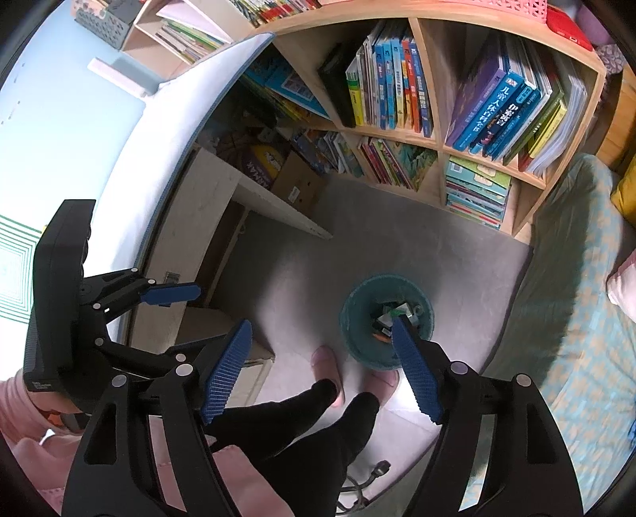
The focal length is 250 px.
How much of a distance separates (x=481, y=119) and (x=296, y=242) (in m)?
0.874

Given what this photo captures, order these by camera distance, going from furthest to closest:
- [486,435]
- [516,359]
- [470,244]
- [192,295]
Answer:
[470,244] > [516,359] > [486,435] > [192,295]

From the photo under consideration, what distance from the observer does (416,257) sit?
0.832 meters

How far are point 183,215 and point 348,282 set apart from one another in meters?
0.667

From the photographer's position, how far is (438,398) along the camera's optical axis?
0.064 meters

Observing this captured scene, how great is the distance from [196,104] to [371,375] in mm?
932

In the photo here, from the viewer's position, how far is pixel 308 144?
870 mm

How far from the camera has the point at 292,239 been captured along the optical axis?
3.578 feet

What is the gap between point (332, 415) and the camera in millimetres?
822

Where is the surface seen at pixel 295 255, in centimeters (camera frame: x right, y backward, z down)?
(-11.4, -106.6, -2.3)

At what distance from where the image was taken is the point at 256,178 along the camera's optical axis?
30.89 inches

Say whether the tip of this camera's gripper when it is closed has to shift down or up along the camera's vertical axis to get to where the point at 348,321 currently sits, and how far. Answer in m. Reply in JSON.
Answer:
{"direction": "down", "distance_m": 0.125}

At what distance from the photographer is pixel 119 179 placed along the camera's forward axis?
0.470 metres

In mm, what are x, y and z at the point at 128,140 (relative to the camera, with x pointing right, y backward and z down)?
(-702, -592, -434)

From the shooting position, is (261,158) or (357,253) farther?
(357,253)

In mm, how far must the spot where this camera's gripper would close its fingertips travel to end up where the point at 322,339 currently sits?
840

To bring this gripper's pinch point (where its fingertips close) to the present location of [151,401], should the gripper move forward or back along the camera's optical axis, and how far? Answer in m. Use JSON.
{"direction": "back", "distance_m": 0.073}

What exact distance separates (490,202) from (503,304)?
342mm

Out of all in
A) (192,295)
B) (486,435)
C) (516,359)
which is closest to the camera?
(192,295)

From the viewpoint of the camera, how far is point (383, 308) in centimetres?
77.0

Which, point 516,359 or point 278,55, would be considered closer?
point 516,359

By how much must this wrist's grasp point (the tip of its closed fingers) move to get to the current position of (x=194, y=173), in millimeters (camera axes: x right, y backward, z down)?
(-231, -247, -193)

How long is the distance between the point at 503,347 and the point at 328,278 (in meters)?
0.693

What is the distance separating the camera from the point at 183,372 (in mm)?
67

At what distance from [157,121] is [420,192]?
90.6cm

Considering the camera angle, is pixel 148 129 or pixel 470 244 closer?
pixel 148 129

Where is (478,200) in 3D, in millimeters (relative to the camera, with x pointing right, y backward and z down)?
(489, -630, -187)
